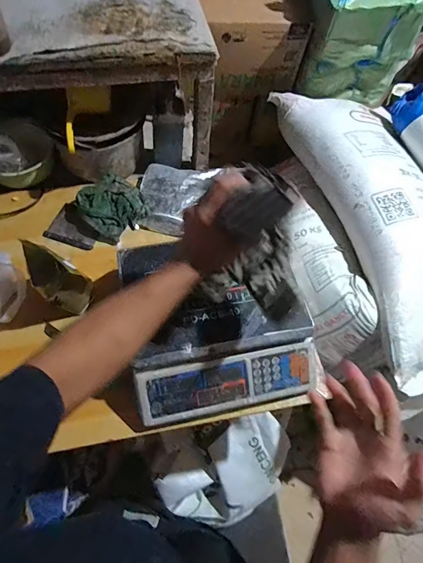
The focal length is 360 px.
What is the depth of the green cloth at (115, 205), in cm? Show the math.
Endpoints: (80, 190), (119, 241)
Physical size ≈ 15.0 cm
Apparent size = √((119 - 80)² + (241 - 190)²) = 64 px
Distance = focal length · physical size / apparent size = 360 · 15.0 / 64 = 84.4 cm
